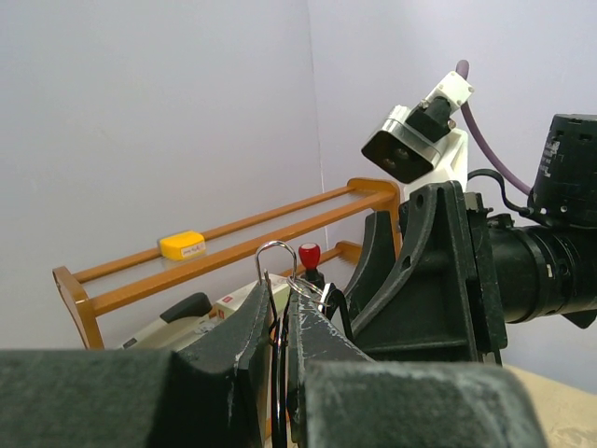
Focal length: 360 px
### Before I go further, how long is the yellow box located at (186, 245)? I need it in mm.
56

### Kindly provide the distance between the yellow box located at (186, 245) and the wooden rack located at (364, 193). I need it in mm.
340

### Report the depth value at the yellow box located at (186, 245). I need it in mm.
406

